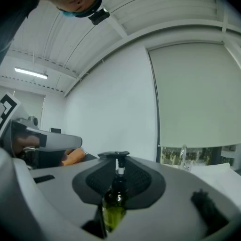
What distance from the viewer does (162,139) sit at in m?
0.72

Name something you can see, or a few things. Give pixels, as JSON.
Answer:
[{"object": "dark green glass bottle", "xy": [113, 206]}]

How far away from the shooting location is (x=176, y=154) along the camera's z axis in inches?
23.75

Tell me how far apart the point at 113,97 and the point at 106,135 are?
0.56 meters

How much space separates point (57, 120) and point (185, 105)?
415.3cm

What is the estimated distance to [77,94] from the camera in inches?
79.52

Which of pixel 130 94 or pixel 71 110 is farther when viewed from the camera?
pixel 71 110

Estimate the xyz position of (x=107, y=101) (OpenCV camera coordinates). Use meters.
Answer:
(-0.212, -0.308, 1.084)

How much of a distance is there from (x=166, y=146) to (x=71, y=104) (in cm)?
288.1

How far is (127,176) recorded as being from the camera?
92 mm

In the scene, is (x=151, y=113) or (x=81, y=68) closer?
(x=151, y=113)

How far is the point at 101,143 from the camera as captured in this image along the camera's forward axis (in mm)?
1042

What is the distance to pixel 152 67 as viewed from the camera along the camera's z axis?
850 mm

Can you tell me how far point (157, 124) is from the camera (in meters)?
0.75

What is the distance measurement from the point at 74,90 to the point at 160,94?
113.86 inches

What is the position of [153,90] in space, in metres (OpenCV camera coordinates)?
(0.351, -0.323, 0.688)

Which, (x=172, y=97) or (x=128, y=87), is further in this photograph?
(x=128, y=87)

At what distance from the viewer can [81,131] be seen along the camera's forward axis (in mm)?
1464
